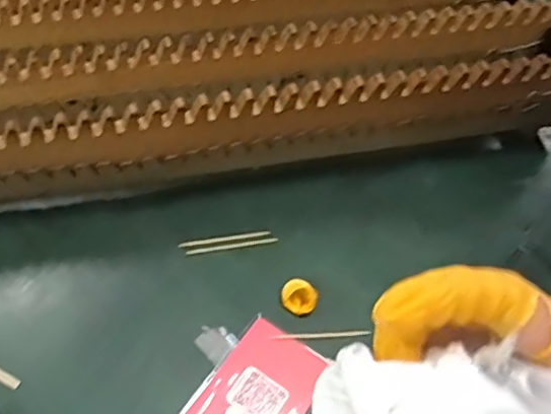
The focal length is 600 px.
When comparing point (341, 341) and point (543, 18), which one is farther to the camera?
point (543, 18)

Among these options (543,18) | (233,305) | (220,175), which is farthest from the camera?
(543,18)

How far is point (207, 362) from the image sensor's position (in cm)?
34.4

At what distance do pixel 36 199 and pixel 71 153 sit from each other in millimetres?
48

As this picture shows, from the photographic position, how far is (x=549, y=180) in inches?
18.99

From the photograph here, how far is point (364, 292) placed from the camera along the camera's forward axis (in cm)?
38.8

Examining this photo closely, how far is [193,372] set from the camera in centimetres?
33.9

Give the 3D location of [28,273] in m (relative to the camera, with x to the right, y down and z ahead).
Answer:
(-0.156, 0.042, 0.359)

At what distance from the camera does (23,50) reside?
0.407 meters

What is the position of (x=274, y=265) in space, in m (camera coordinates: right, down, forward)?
(-0.001, 0.038, 0.390)

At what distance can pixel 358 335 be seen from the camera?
1.207 feet

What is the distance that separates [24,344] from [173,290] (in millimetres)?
95

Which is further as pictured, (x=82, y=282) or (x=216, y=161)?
(x=216, y=161)

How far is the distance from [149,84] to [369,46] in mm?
154

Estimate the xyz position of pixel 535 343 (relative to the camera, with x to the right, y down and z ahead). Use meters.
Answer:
(0.082, 0.044, 0.202)

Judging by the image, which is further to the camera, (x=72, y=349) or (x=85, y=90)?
(x=85, y=90)

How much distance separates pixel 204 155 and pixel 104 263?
9.5cm

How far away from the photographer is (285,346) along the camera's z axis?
1.173ft

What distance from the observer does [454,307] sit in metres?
0.197

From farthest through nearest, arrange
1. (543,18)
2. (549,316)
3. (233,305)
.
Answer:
(543,18) → (233,305) → (549,316)

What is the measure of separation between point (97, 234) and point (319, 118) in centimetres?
16.2

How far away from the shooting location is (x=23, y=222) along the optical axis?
379mm

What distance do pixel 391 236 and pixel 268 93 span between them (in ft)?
0.420
